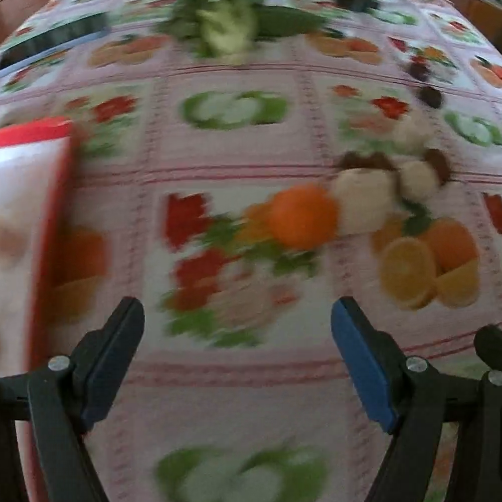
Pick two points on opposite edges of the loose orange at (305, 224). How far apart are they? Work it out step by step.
Physical span ≈ 3.4 cm
Endpoints: (290, 188), (315, 248)
Span in pixels = √((315 - 290)² + (248 - 188)²) = 65 px
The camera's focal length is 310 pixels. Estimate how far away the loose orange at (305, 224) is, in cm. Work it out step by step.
Depth = focal length · physical span / span in pixels = 310 · 3.4 / 65 = 16.2 cm
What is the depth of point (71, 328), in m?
0.147
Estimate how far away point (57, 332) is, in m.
0.145
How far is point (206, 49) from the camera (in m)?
0.257
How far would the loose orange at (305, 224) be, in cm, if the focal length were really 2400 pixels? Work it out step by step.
Depth = focal length · physical span / span in pixels = 2400 · 3.4 / 65 = 125.5 cm
